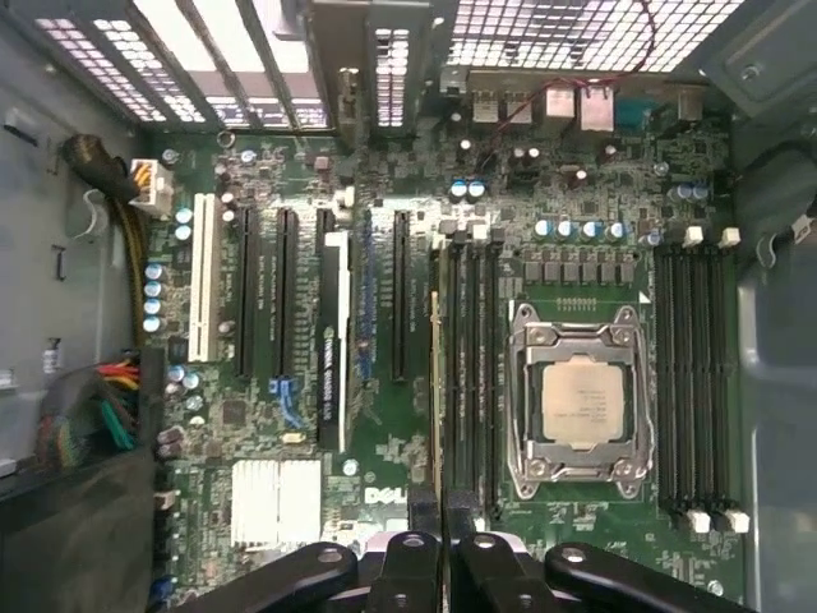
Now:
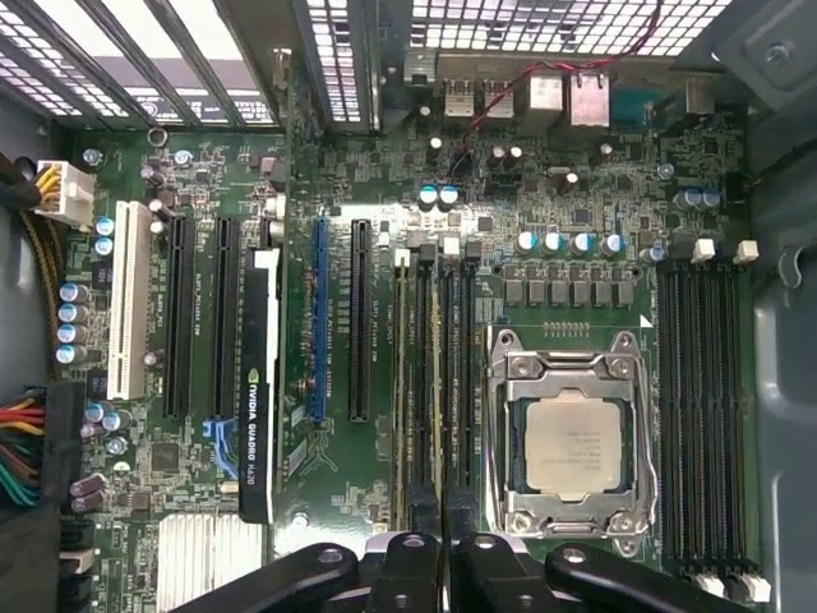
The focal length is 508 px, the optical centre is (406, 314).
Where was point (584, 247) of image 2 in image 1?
[591, 233]
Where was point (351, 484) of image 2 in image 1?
[393, 436]
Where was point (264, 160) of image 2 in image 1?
[318, 159]
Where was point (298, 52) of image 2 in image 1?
[361, 71]
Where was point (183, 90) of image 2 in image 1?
[254, 98]
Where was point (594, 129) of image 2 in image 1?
[600, 133]
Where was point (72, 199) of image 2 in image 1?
[159, 192]
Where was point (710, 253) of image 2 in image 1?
[698, 239]
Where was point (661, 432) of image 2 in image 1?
[658, 391]
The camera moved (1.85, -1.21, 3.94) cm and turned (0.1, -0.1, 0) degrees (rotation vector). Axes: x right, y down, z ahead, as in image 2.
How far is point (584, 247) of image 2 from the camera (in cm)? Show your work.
Same point in image 1: (591, 233)
Lens distortion: small
With the camera's turn undone = (591, 233) rotated by (-0.1, 0.1, 0) degrees = (592, 234)
Parallax in y = 234 − 247 = -13 px
Pixels from centre = 234 − 314 = -80 px
Depth = (focal length × move down − pixels from centre × move ahead) / parallax = (508 × (-1.21) − (-80) × 3.94) / (-13) = (-614.68 − (-315.2)) / (-13) = -299.48 / (-13) = 23.0 cm
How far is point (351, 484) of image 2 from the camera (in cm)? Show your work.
Same point in image 1: (393, 436)
Lens distortion: small
With the camera's turn undone = (393, 436) rotated by (-0.1, 0.1, 0) degrees = (394, 437)
Parallax in y = 437 − 484 = -47 px
Pixels from centre = 437 − 314 = 123 px
Depth = (focal length × move down − pixels from centre × move ahead) / parallax = (508 × (-1.21) − 123 × 3.94) / (-47) = (-614.68 − 484.62) / (-47) = -1099.3 / (-47) = 23.4 cm
